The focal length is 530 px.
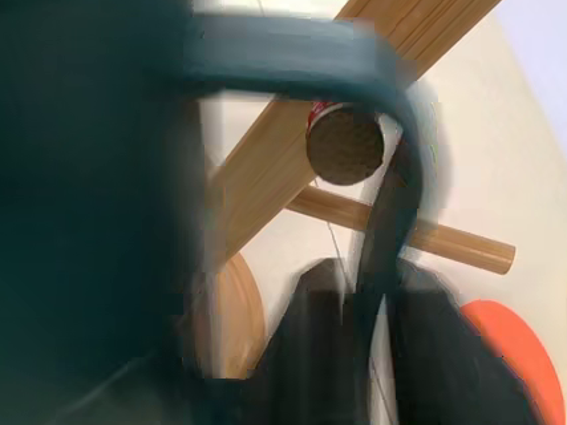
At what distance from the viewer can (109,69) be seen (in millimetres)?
54

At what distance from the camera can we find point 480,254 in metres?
0.155

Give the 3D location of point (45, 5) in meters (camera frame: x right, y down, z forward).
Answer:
(-0.020, -0.018, 0.047)

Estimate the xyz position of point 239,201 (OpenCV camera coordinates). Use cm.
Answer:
(-1.3, -0.3, 15.4)

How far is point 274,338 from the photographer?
8.0cm

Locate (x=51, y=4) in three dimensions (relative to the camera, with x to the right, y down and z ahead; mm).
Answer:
(-20, -18, 47)

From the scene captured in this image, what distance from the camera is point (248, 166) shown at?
0.470 feet

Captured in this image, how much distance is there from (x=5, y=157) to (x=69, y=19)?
0.046 ft

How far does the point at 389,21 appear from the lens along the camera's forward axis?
0.354 feet

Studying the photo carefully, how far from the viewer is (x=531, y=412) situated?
5.8 centimetres

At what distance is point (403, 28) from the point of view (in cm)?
10.8

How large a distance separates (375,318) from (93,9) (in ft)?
0.178

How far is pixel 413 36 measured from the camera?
0.355ft

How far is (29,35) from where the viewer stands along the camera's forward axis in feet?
0.156
